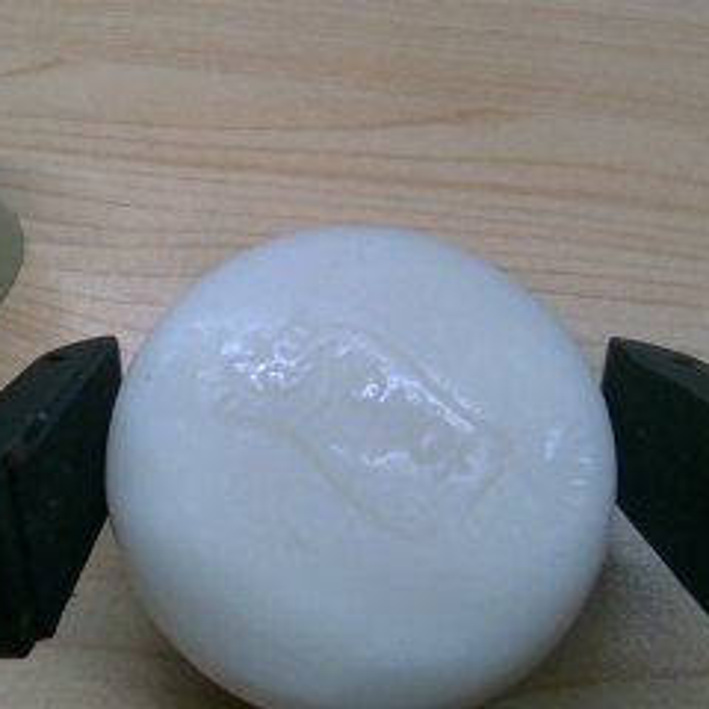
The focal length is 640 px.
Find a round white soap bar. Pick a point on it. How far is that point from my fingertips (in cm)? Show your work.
Where the fingertips would meet: at (356, 391), depth: about 11.2 cm
Round white soap bar: at (361, 468), depth: about 7.3 cm
Forward = object depth - fingertip depth = 7.3 - 11.2 = -3.9 cm
Right of the fingertips: about -0.3 cm
Down from the fingertips: about 0.6 cm
Distance = sqrt(forward^2 + right^2 + down^2) = sqrt((-3.9)^2 + (-0.3)^2 + 0.6^2) = 4.0 cm
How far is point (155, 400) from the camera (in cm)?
7.8
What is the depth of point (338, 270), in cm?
8.4
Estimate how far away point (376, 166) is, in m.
0.145
